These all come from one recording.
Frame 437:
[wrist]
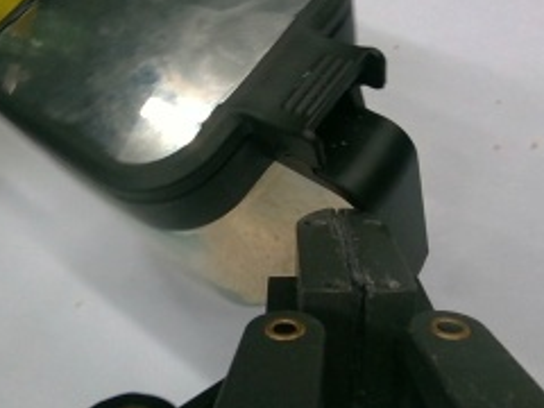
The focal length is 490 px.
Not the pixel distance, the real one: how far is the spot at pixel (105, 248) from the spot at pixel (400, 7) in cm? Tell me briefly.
It comes to 15.9 cm.
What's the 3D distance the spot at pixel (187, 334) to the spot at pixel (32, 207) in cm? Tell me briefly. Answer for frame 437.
Around 9.4 cm, point to point.
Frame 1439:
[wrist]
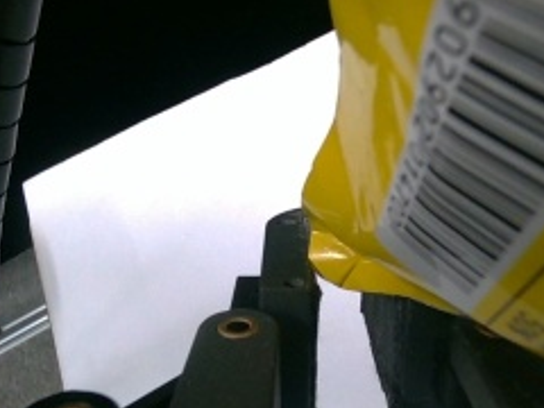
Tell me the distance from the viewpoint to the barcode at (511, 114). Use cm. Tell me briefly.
About 3.9 cm.
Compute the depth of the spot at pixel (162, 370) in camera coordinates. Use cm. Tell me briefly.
22.9 cm, roughly.
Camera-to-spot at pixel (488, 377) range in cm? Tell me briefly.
The depth is 6.1 cm.
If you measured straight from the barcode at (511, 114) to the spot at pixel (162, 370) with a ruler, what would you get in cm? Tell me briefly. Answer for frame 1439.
Best guess: 22.0 cm.
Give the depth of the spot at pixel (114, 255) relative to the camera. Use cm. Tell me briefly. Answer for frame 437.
19.1 cm.
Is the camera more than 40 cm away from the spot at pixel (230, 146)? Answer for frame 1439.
No.
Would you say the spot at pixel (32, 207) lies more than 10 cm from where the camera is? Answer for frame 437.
Yes.
